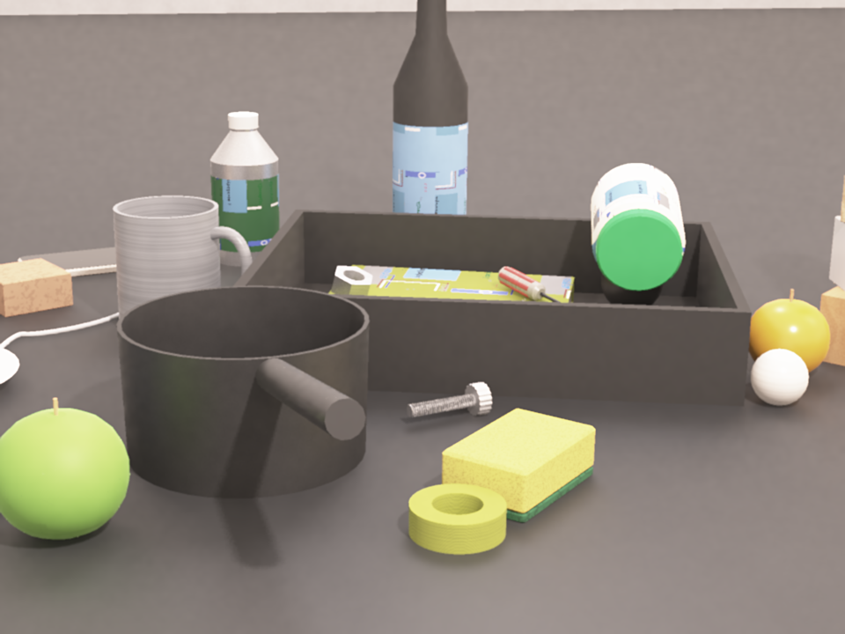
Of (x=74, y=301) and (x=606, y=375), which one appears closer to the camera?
(x=606, y=375)

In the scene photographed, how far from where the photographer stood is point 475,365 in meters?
1.087

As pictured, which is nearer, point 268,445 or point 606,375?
point 268,445

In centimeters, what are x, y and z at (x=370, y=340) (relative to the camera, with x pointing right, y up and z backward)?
(-4.1, -1.8, -108.9)

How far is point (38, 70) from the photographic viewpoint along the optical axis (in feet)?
9.686

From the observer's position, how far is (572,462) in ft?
3.006

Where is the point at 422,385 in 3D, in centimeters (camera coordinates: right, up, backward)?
(0.0, -5.3, -109.5)

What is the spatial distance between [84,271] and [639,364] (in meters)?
0.613

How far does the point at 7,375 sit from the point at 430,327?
328 mm

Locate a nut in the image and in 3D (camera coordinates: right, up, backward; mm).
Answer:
(351, 281), at (-62, 31, -1229)

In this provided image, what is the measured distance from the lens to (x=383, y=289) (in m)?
1.278

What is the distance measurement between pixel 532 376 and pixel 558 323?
0.047 meters

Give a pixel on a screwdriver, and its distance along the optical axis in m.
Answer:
(523, 284), 1.248 m

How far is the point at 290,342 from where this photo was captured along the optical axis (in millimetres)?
1041

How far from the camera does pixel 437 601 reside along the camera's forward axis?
777mm

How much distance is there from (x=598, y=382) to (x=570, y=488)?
0.176m

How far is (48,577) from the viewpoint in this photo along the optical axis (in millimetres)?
799

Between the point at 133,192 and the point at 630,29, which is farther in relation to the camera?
the point at 630,29

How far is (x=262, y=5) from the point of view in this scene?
4354 millimetres
